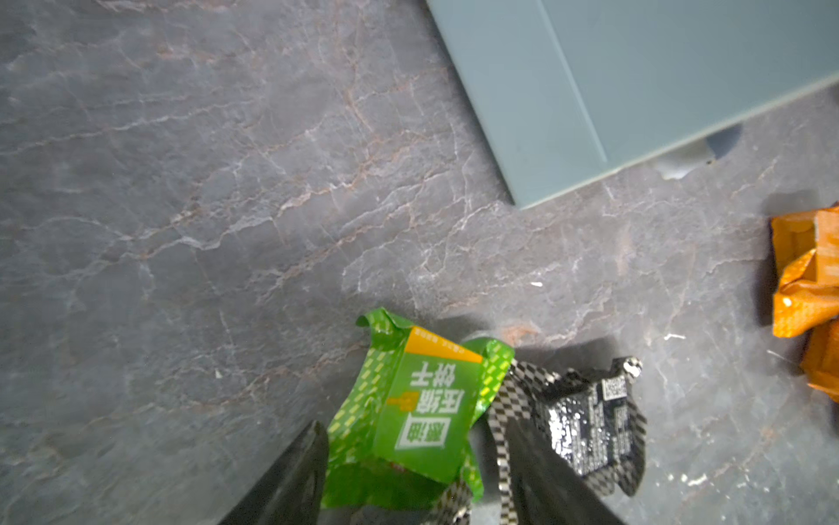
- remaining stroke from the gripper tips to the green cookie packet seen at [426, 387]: 1.1 centimeters
